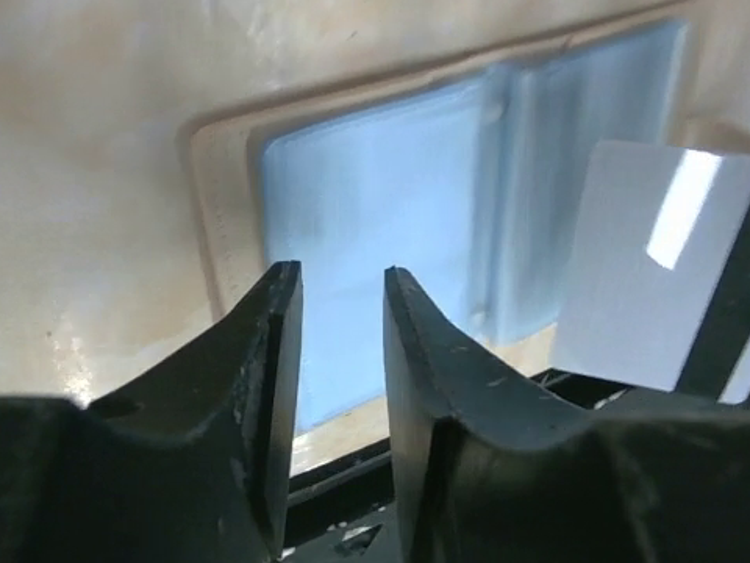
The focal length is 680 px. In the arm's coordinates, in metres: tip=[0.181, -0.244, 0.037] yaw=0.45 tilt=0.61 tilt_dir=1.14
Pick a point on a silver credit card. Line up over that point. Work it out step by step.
Silver credit card: pixel (664, 258)
Spot straight below the gripper: (295, 237)
Gap right in the picture: about 0.080 m
Gap up in the picture: about -0.004 m
Picture right, in the arm's axes = (cos(yaw), sin(yaw)) = (cos(0.45), sin(0.45)) = (0.900, 0.435)
Picture up, in the arm's axes = (-sin(yaw), cos(yaw)) = (-0.435, 0.900)
Move = gap right * picture right + gap up * picture up = 0.080 * (0.900, 0.435) + (-0.004) * (-0.435, 0.900) = (0.074, 0.031) m
Target = tip + move = (0.181, -0.244) + (0.074, 0.031) = (0.255, -0.213) m
Distance to move = sqrt(0.074^2 + 0.031^2) = 0.080 m
Already lined up (within 0.02 m)? 0.080 >= 0.02, so no
